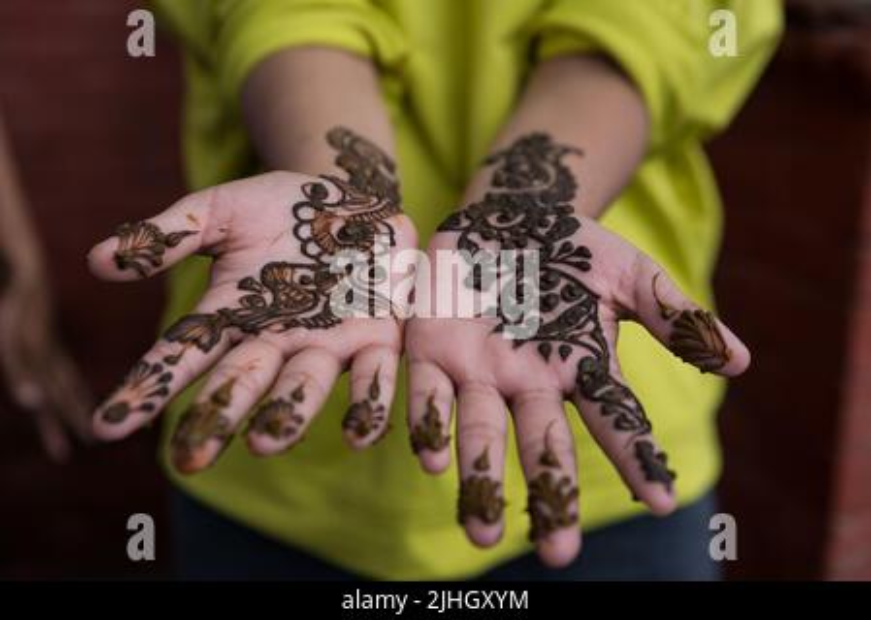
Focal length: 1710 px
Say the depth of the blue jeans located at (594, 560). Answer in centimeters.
Maybe 107.2cm.
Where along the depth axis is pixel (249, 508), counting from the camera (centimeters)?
It's 106.4cm away.
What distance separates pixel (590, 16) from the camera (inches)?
Close to 40.9in.
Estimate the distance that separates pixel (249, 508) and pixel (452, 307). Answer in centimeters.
23.2cm or so.
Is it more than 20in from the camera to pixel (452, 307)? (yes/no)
yes
